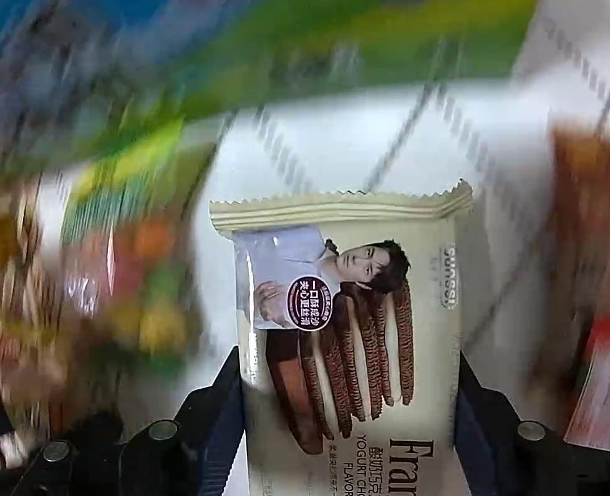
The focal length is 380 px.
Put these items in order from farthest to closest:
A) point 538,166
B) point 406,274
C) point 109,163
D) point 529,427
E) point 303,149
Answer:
1. point 109,163
2. point 303,149
3. point 538,166
4. point 406,274
5. point 529,427

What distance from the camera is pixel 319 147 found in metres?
0.132

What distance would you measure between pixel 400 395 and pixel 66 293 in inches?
6.49

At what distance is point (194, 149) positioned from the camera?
145 mm

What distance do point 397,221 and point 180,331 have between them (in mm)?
95

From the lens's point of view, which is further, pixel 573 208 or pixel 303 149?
pixel 303 149

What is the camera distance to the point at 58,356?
0.159 meters

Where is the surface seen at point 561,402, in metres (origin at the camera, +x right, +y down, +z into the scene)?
(0.085, 0.052, 0.100)

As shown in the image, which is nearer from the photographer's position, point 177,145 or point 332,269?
point 332,269

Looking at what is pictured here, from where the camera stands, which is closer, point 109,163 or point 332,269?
point 332,269

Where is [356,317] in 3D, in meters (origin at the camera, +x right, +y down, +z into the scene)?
(0.012, 0.016, 0.088)

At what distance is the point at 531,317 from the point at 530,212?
0.035 metres

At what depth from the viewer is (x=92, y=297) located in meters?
0.157

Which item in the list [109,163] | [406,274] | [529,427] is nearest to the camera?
[529,427]

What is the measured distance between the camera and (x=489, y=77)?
4.36 inches

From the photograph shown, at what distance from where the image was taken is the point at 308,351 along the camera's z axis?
0.089 m

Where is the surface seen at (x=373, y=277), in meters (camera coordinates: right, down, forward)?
(0.016, 0.007, 0.088)

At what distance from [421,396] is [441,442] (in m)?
0.014

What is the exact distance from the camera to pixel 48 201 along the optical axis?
180 mm

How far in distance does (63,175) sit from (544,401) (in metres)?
0.238

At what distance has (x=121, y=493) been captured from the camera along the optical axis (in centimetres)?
5.4

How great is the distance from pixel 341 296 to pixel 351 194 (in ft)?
0.079

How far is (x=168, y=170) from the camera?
0.147m
